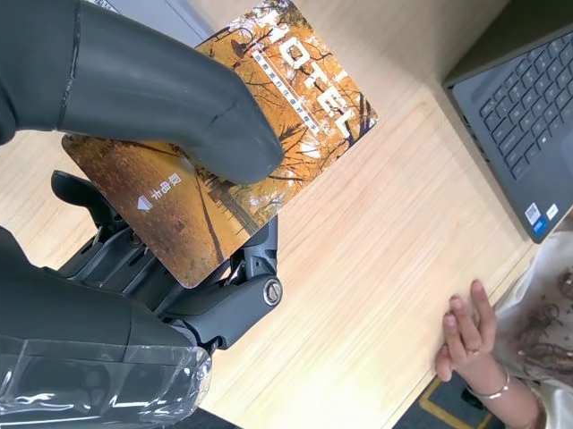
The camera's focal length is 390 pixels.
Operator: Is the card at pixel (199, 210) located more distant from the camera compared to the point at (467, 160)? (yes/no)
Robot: no
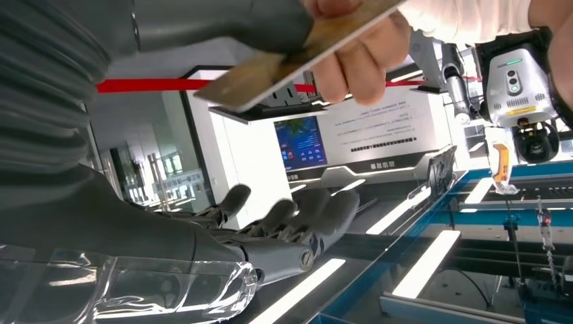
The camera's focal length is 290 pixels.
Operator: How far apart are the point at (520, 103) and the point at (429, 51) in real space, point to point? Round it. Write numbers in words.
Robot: one hundred fifty-eight centimetres
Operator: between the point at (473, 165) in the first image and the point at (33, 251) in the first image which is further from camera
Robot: the point at (473, 165) in the first image
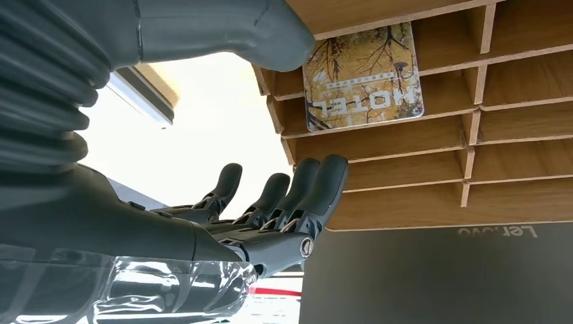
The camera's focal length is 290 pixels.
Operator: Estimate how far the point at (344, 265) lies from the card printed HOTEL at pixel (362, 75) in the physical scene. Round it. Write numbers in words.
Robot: twenty centimetres
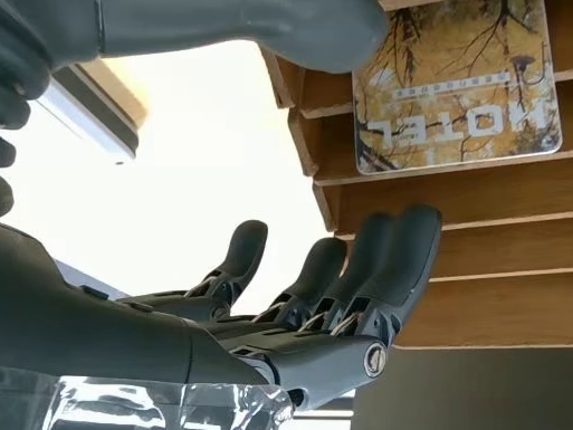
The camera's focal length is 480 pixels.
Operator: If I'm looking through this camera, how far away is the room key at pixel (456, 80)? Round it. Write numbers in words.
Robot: thirteen centimetres
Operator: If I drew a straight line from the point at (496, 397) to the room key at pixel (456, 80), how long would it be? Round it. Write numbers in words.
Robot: twenty centimetres
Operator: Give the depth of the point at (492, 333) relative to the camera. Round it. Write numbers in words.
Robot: eighteen centimetres
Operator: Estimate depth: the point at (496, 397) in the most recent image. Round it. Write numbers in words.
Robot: twenty-five centimetres
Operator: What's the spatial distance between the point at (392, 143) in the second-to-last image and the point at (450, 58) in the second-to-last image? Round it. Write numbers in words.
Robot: six centimetres
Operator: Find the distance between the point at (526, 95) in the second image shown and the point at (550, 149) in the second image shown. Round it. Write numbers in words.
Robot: thirty-eight centimetres
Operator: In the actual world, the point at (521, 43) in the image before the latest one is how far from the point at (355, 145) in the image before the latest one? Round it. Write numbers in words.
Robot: nine centimetres
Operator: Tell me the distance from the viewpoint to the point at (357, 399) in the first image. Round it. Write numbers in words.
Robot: forty-two centimetres
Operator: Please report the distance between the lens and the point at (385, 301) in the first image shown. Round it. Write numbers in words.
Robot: forty centimetres
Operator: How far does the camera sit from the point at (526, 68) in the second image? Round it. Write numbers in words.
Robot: one hundred forty centimetres
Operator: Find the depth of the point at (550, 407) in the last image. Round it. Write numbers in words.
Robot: twenty-four centimetres
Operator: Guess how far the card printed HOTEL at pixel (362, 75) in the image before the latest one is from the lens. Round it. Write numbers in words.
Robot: fourteen centimetres
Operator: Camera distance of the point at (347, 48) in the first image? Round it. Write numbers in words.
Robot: thirty-one centimetres
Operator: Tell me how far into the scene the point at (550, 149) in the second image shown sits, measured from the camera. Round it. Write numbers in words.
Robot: one hundred fifty-seven centimetres
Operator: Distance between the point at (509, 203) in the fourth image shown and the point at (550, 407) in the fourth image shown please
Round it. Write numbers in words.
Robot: fifteen centimetres
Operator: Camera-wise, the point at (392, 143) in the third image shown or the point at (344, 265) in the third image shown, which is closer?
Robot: the point at (392, 143) in the third image shown
